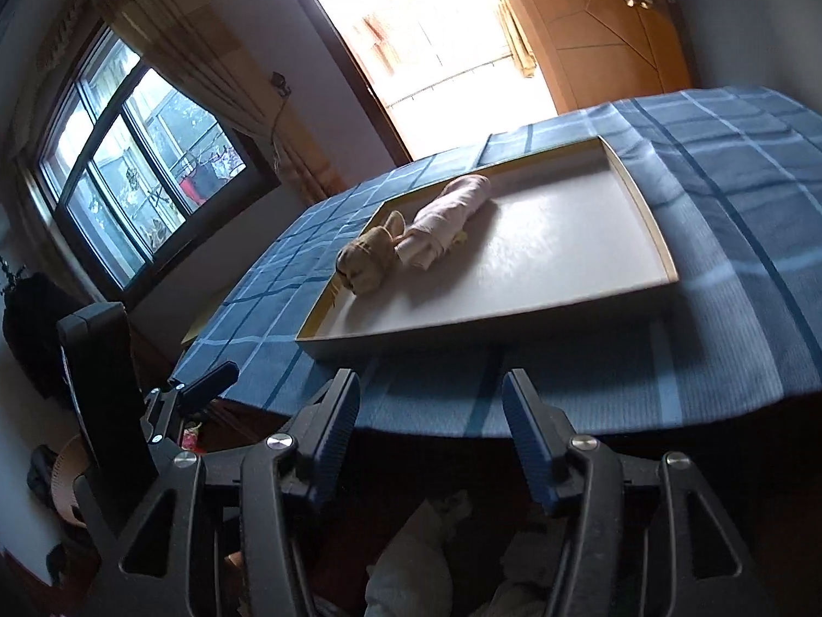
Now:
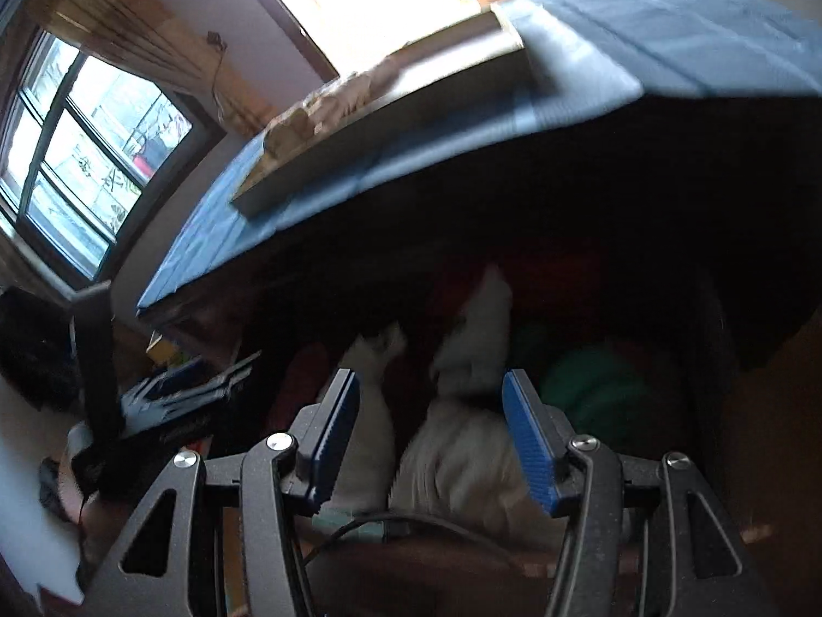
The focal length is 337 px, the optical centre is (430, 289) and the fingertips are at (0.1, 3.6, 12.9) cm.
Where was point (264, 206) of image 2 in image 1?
[340, 357]
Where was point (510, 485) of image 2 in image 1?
out of view
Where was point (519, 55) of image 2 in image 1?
[667, 289]
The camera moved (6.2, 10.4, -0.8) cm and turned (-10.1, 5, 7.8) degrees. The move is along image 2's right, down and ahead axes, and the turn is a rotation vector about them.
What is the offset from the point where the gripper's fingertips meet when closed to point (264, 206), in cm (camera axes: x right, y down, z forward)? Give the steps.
In image 1: (340, 357)
Lens distortion: too large to triangulate
Estimated depth: about 29.2 cm
Right of the camera: about -16.1 cm
Down from the camera: about -8.1 cm
Offset = (right, down, depth) - fingertips = (-16.1, -8.1, 29.2) - (0.1, 3.6, 12.9) = (-16.2, -11.7, 16.3) cm
Between the fingers? no
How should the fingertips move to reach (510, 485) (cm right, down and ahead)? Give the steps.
In image 1: out of view, so can't triangulate
Estimated depth: about 15.7 cm
Right of the camera: about 4.4 cm
Down from the camera: about 10.6 cm
Offset = (right, down, depth) - fingertips = (4.4, 10.6, 15.7) - (0.1, 3.6, 12.9) = (4.3, 7.0, 2.8) cm
Between the fingers? no
